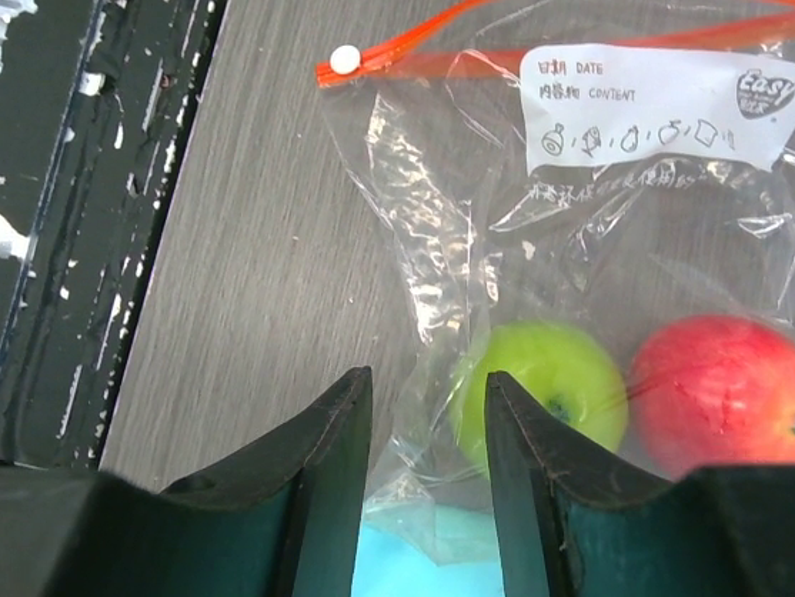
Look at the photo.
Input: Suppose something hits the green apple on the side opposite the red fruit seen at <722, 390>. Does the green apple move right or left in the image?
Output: Right
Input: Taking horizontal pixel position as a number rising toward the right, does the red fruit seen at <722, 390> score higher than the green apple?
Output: Yes
